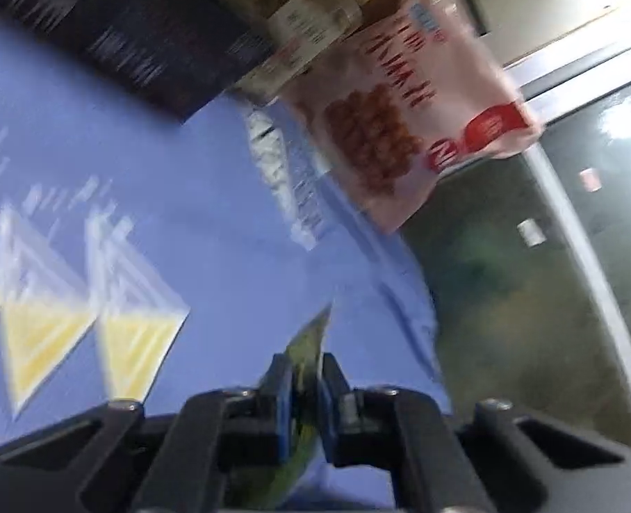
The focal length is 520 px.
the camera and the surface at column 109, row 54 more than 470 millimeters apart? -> No.
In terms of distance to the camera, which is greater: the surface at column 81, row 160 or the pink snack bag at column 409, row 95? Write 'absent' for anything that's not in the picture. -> The pink snack bag at column 409, row 95.
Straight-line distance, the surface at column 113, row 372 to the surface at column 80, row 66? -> ~167 millimeters.
